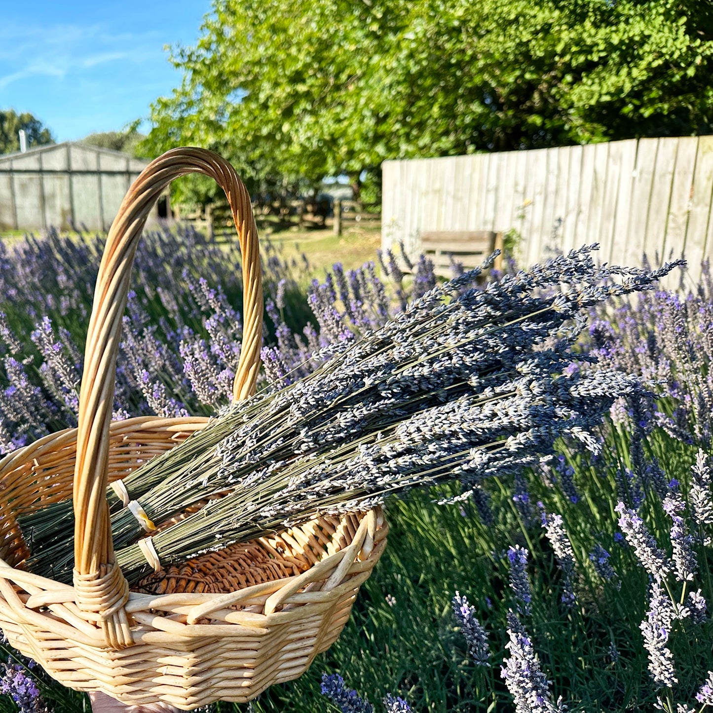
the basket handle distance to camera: 0.56 m
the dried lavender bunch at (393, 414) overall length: 0.45 m
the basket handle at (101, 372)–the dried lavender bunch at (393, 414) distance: 0.19 m
